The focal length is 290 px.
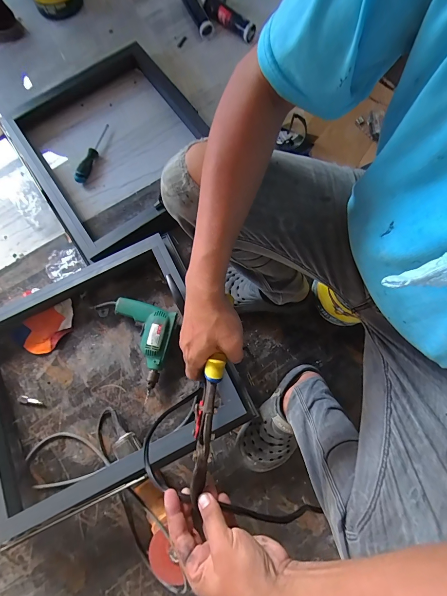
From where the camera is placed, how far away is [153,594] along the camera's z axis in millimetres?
638

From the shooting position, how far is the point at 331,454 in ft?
1.455

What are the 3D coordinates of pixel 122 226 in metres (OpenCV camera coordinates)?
(-0.266, -0.189, 0.777)

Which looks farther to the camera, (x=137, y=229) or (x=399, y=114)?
(x=137, y=229)

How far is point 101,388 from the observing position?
2.407ft

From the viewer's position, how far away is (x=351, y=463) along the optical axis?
16.00 inches

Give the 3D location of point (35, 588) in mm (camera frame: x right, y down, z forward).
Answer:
(-409, 632, 641)

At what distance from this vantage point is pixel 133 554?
65.8cm

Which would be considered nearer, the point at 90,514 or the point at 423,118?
the point at 423,118

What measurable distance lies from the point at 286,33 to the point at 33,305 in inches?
29.18

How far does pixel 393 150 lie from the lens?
27.5cm

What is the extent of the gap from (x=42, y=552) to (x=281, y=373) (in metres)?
0.668

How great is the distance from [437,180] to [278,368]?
567 mm

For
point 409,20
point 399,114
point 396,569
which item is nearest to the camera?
point 409,20

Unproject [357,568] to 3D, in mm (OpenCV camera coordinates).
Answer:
(115, 234, 254)

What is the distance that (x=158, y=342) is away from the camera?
2.295 feet

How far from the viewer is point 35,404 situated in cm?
72.4

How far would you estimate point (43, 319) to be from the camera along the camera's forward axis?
76.2cm

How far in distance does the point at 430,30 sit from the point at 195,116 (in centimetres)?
84.2

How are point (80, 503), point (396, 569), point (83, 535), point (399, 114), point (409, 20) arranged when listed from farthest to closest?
1. point (83, 535)
2. point (80, 503)
3. point (399, 114)
4. point (396, 569)
5. point (409, 20)

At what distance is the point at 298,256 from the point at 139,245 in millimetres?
445

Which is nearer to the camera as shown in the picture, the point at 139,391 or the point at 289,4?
the point at 289,4

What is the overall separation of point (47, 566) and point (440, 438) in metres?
0.828
